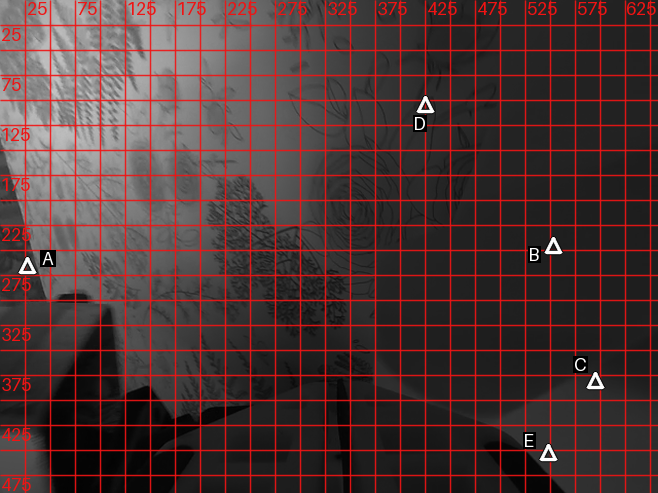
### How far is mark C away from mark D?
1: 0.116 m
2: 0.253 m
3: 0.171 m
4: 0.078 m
4

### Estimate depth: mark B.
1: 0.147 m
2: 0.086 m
2

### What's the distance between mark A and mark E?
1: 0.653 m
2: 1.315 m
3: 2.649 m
1

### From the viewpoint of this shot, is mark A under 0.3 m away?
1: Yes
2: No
2

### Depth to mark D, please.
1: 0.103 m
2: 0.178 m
1

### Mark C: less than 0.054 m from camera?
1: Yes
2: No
2

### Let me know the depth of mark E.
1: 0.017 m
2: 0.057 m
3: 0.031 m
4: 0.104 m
4

